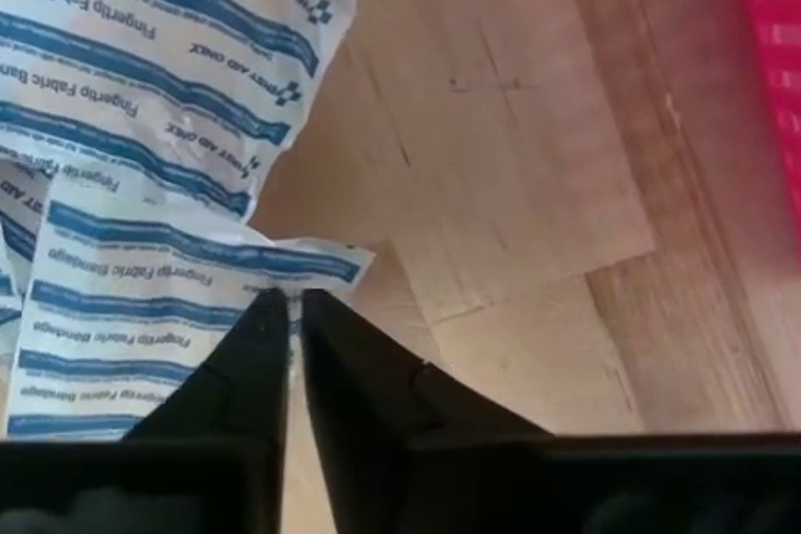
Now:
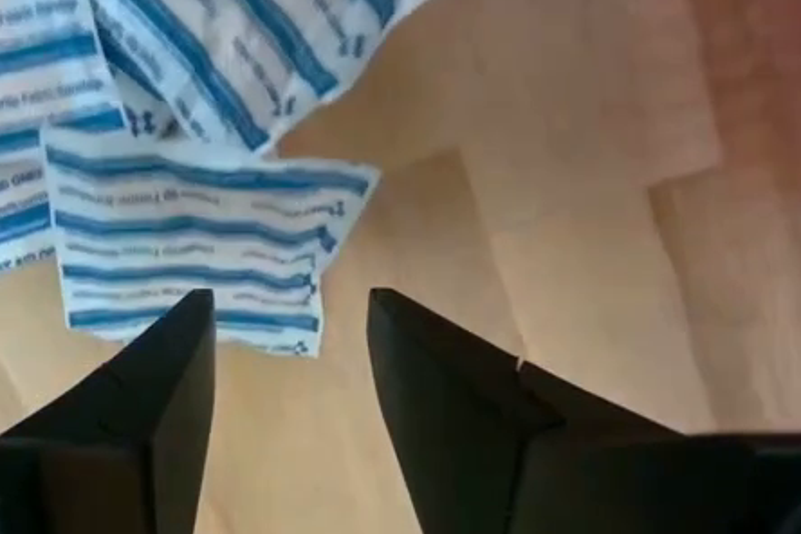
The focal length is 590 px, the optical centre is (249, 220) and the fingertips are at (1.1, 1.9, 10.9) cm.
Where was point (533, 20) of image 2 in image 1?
[453, 109]
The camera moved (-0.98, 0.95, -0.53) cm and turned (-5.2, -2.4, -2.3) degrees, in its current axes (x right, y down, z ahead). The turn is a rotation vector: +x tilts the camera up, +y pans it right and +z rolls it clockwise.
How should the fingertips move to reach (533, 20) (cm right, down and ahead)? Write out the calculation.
Same point in image 1: (453, 109)
Lens distortion: small
Corrected for the turn = (453, 109) rotated by (5.2, 2.4, 2.3) degrees = (491, 59)
Shift in x = 491 − 533 = -42 px
Pixels from centre = 491 − 249 = 242 px
Depth = (focal length × move right − pixels from centre × move ahead) ÷ shift = (590 × (-0.98) − 242 × (-0.53)) ÷ (-42) = (-578.2 − (-128.26)) ÷ (-42) = -449.94 ÷ (-42) = 10.7 cm
Right of the camera = (x − centre x) × depth ÷ focal length = (533 − 249) × 10.7 ÷ 590 = 5.2 cm
Down from the camera = (y − centre y) × depth ÷ focal length = (20 − 220) × 10.7 ÷ 590 = -3.6 cm
Offset = (right, down, depth) − fingertips = (5.2, -3.6, 10.7) − (1.1, 1.9, 10.9) = (4.1, -5.5, -0.2) cm
Between the fingers? no
